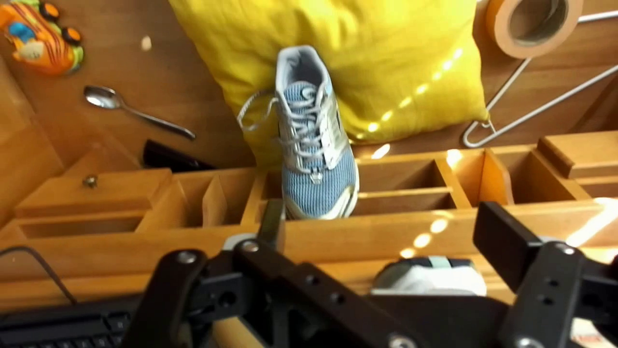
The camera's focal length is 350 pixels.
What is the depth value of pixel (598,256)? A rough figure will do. 30 centimeters
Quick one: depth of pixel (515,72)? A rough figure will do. 62 centimeters
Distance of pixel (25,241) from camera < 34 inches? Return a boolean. True
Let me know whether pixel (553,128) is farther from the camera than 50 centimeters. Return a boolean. True
